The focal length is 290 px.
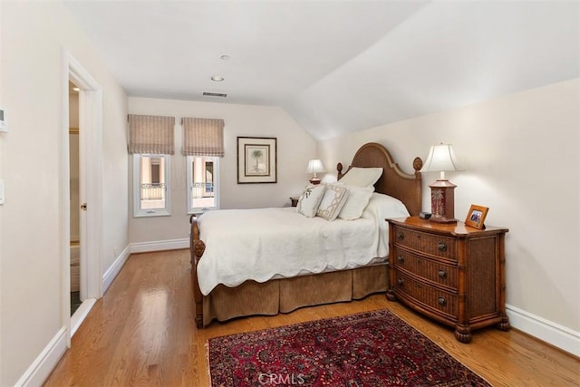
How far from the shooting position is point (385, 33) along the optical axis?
8.23 feet

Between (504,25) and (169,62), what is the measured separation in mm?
3065

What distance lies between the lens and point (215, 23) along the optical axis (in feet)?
7.84

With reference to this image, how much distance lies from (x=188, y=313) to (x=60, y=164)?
1543 mm

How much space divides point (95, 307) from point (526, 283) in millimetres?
3672

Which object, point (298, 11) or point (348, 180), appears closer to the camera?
point (298, 11)

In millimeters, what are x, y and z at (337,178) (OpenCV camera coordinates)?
(784, -239, 4828)

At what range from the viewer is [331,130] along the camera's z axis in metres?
4.95

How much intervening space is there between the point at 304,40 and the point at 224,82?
1.58 meters

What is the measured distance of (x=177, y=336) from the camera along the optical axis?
222 cm

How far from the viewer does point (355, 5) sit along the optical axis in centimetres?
212

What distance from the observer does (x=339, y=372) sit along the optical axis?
180 centimetres

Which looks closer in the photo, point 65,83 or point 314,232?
point 65,83

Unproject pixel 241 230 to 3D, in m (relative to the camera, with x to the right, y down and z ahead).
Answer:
(-0.42, 0.32, 2.53)

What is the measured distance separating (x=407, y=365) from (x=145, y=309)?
221 cm

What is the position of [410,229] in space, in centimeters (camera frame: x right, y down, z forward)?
(106, 32, 259)

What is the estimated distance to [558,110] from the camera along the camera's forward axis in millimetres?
2043

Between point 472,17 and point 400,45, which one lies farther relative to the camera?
point 400,45

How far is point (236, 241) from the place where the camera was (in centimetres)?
244

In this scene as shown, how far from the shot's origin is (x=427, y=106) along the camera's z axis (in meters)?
3.06

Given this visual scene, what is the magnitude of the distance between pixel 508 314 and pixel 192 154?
14.7ft

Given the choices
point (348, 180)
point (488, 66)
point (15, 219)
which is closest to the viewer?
point (15, 219)

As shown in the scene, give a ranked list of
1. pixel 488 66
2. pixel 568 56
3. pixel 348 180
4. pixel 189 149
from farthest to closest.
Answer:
pixel 189 149, pixel 348 180, pixel 488 66, pixel 568 56
